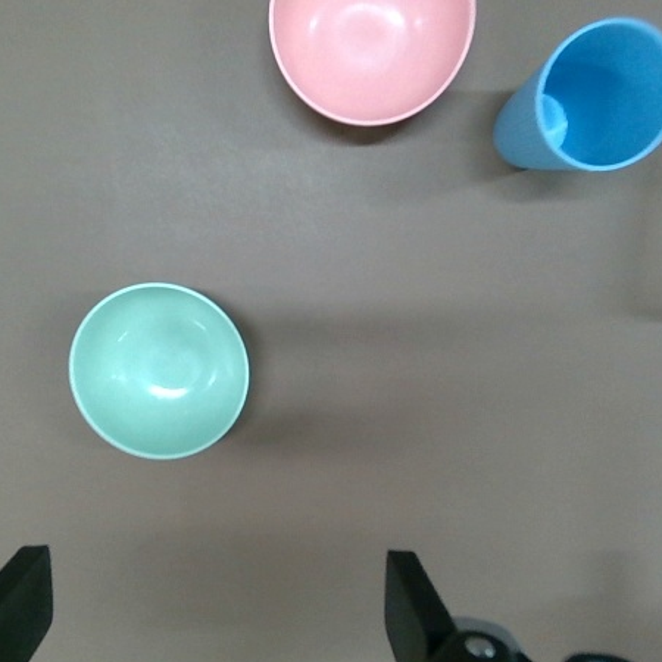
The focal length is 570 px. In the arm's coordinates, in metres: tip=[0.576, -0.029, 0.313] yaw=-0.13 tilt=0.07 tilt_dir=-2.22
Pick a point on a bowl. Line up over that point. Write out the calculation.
Bowl: pixel (158, 364)
Where the gripper would land: (256, 361)
Gap right in the picture ≈ -0.081 m
Gap up in the picture ≈ 0.001 m
Picture right, in the arm's axes = (cos(yaw), sin(yaw)) = (cos(-0.13), sin(-0.13)) = (0.992, -0.130)
Picture up, in the arm's axes = (-sin(yaw), cos(yaw)) = (0.130, 0.992)
Move = gap right · picture right + gap up · picture up = -0.081 · (0.992, -0.130) + 0.001 · (0.130, 0.992) = (-0.080, 0.012) m
Goal = tip + move = (0.576, -0.029) + (-0.080, 0.012) = (0.496, -0.017) m
Distance to move = √((-0.080)² + 0.012²) = 0.081 m
Lined up to begin with (within 0.02 m)? 0.081 ≥ 0.02, so no
